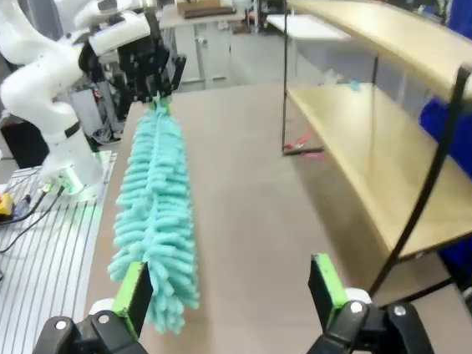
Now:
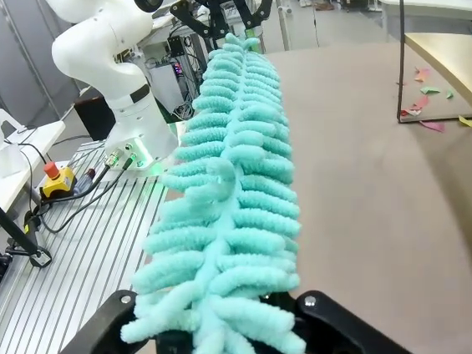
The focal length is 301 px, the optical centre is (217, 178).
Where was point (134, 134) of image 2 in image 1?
[66, 164]
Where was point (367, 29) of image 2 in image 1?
[281, 53]
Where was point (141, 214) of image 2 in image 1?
[76, 234]
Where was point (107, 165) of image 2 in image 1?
[44, 192]
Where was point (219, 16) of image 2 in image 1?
[143, 86]
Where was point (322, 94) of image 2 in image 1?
[224, 132]
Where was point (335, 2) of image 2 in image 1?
[253, 26]
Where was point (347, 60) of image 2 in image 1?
[247, 100]
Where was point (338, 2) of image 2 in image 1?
[256, 26]
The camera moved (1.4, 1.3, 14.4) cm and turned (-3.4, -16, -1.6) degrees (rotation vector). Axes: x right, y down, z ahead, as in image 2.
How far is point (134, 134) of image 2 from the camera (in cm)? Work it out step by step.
Match in image 1: (66, 164)
Lens distortion: too large to triangulate
Depth ≈ 72.1 cm
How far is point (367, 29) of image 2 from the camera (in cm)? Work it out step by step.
Match in image 1: (281, 53)
Lens distortion: too large to triangulate
Depth ≈ 315.6 cm
